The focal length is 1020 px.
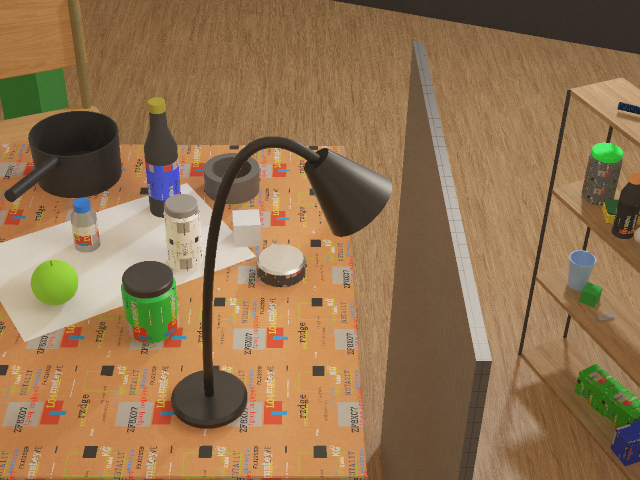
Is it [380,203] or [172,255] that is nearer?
[380,203]

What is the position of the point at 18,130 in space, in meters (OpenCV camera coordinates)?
(-0.897, -0.326, 3.038)

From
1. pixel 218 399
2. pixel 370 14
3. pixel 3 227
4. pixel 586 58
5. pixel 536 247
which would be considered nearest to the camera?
pixel 218 399

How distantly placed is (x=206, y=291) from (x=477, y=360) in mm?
379

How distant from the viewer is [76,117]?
2035 millimetres

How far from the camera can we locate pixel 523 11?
4.601 m

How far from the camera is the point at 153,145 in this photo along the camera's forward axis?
5.974 feet

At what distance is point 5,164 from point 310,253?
67.1 cm

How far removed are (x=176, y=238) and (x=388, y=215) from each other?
184.8cm

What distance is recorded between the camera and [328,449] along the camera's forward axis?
4.817 ft

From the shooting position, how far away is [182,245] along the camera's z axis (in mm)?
1741

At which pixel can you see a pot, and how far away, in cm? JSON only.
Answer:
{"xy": [77, 169], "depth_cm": 191.6}

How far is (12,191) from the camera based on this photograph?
175.1cm

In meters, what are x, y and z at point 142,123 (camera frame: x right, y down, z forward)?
(-0.690, -0.453, 3.972)

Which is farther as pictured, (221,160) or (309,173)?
(221,160)

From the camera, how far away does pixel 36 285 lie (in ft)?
5.469

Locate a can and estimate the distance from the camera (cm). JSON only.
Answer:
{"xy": [281, 266], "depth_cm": 174.4}

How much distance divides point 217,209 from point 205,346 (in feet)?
0.797

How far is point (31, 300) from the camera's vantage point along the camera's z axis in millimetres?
1715
